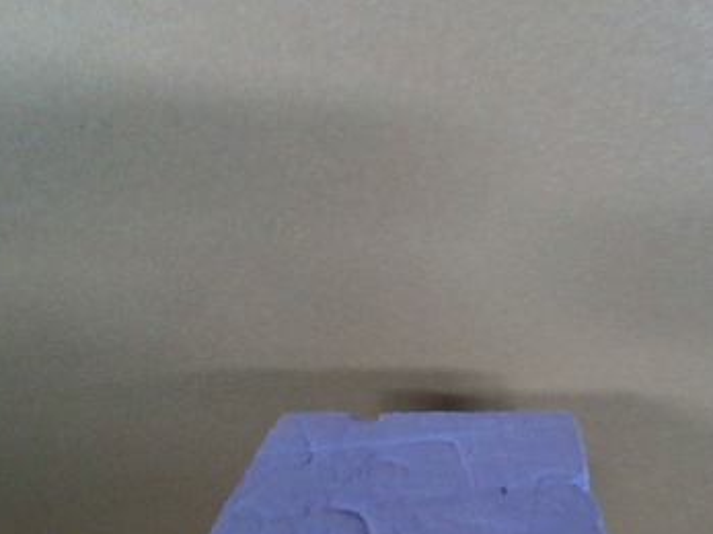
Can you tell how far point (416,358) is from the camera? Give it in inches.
~7.3 in
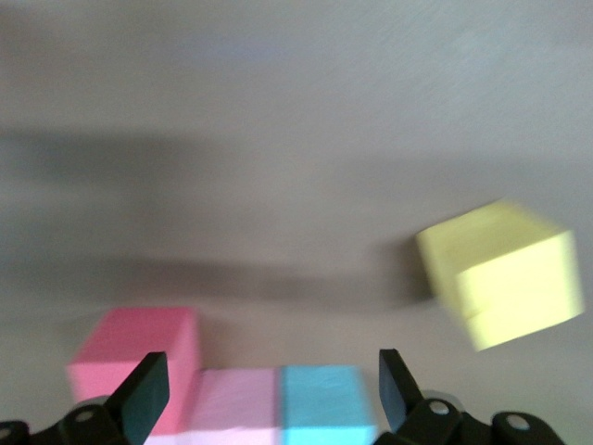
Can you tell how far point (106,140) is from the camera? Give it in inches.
~8.8 in
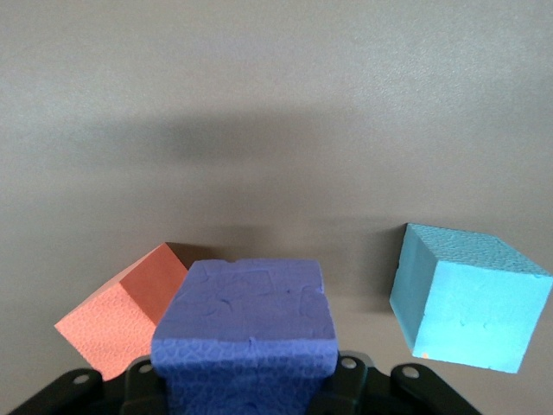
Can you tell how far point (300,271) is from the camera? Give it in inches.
~5.8 in
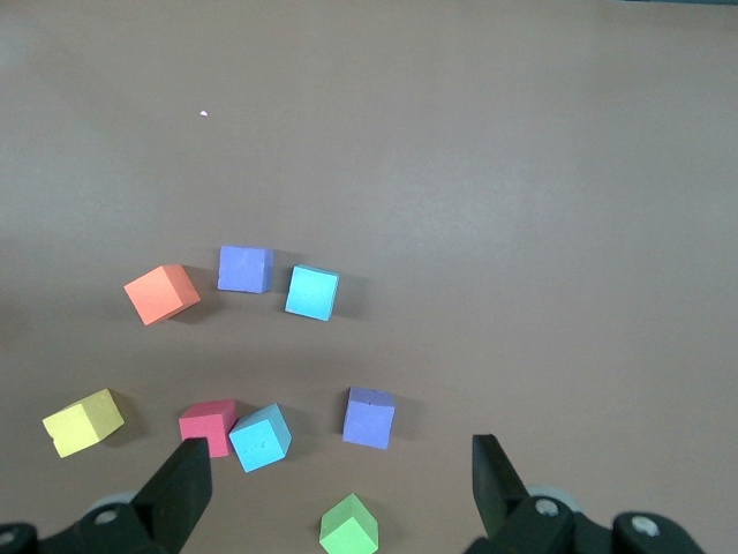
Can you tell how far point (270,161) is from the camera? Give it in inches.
~24.8 in
